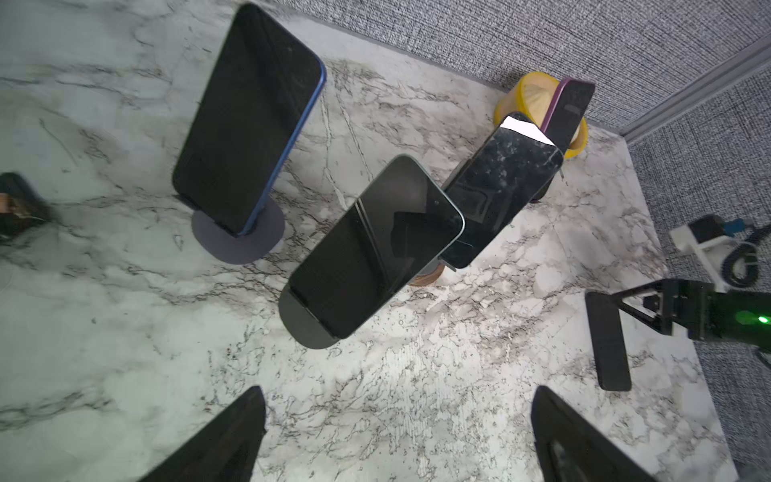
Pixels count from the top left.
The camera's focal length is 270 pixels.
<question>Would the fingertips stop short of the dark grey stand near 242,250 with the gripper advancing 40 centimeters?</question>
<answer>No</answer>
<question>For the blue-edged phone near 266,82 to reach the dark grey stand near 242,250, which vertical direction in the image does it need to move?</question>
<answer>Down</answer>
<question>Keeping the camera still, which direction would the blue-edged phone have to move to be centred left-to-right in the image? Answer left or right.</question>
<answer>Right</answer>
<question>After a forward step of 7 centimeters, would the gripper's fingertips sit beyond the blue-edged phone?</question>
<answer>No</answer>
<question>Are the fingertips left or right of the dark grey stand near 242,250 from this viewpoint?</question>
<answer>Right</answer>
